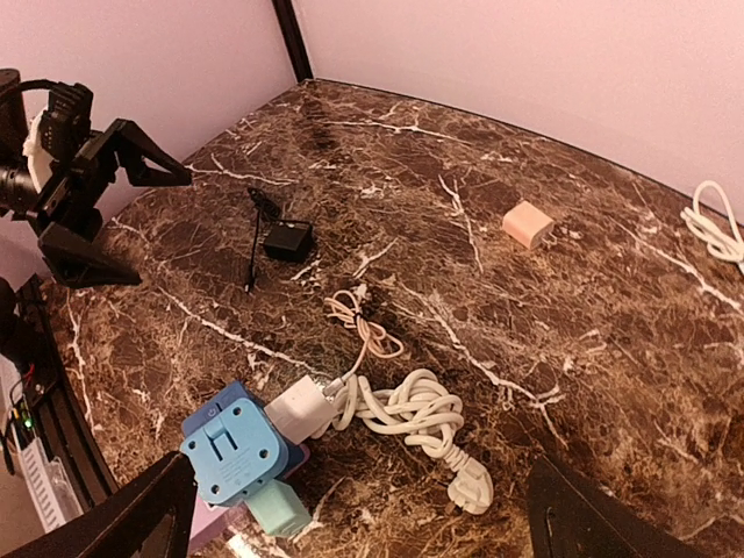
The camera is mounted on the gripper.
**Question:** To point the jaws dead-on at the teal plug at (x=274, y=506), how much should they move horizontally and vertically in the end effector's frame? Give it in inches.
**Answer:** Shift it 2.2 inches to the left and 5.6 inches down.

